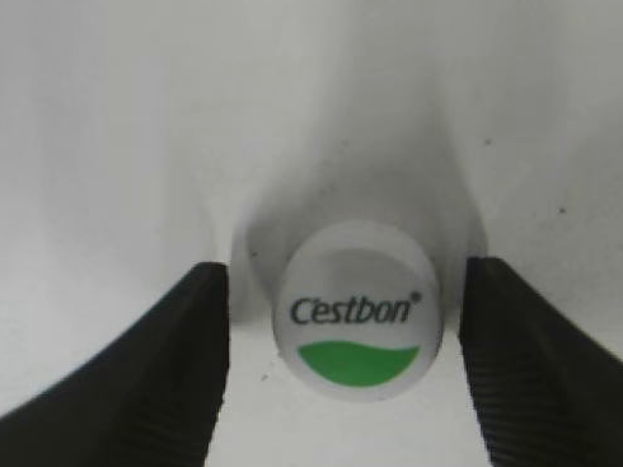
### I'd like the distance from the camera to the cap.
10.0 cm.

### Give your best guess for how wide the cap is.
2.8 cm.

